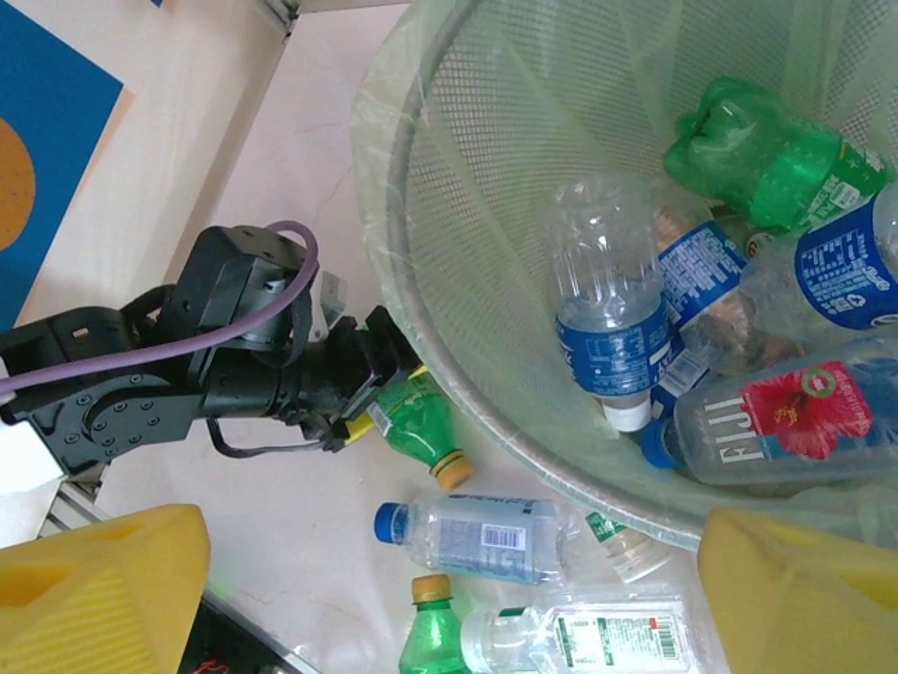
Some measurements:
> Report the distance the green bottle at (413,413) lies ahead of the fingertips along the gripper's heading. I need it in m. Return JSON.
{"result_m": 0.299}
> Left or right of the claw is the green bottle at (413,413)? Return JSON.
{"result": "left"}
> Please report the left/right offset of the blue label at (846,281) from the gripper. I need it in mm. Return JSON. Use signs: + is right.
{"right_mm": 173}
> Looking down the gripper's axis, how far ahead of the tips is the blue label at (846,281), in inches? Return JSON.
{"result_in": 6.2}
